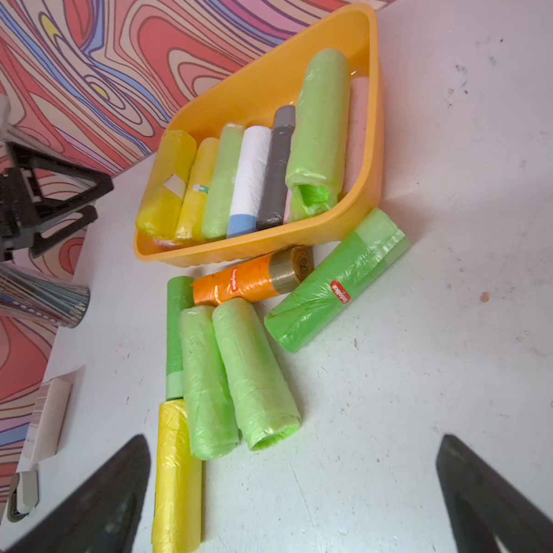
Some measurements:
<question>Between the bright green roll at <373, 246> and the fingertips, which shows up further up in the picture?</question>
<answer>The bright green roll at <373, 246></answer>
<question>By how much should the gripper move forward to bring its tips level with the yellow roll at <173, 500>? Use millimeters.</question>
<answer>120 millimeters</answer>
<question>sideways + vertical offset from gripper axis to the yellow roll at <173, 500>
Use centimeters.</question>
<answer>11.9 centimeters to the left and 23.7 centimeters down</answer>
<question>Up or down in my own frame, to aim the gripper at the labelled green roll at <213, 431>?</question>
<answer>Down</answer>
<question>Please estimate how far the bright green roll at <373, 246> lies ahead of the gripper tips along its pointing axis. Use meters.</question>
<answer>0.188 meters</answer>
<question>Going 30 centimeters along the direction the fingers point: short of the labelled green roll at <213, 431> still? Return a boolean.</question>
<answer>False</answer>
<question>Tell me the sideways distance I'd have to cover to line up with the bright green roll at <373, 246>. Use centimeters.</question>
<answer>6.8 centimeters to the right</answer>
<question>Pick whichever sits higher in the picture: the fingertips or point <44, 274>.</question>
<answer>Point <44, 274></answer>
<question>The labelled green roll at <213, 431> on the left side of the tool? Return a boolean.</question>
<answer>True</answer>
